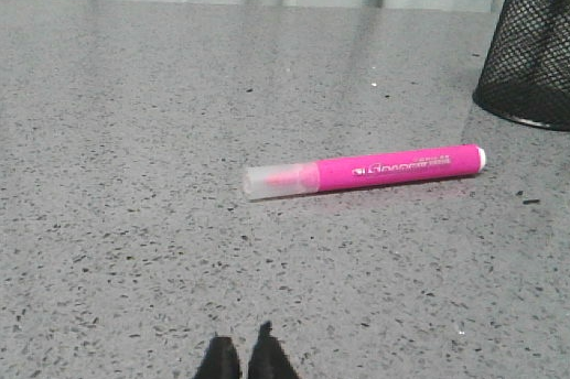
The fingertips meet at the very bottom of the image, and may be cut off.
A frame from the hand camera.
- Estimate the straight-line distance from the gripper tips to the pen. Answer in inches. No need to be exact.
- 7 inches
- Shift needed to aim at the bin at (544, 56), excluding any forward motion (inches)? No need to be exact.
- 7 inches right; 2 inches up
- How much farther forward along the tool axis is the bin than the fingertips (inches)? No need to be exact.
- 10 inches
